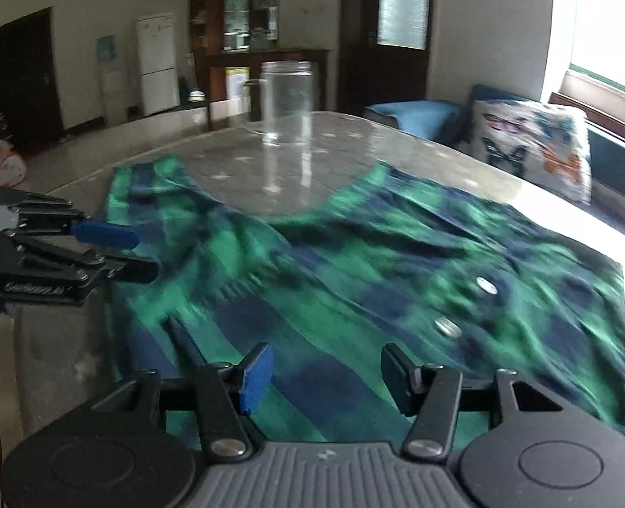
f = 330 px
Give me the range from the camera to the butterfly pillow. If something is missing from the image, reply skip.
Answer: Approximately 4.0 ft.
Locate a dark wooden door with one point. If something is missing from the image, reply skip.
Answer: x=387, y=30
the depth at the green plaid shirt at pixel x=371, y=272? If something is missing from the image, reply skip.
Answer: Approximately 0.9 ft.
Estimate how far from the lens the white fridge is. If something is missing from the image, reply skip.
Answer: Approximately 11.7 ft.
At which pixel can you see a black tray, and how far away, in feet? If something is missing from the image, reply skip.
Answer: skip
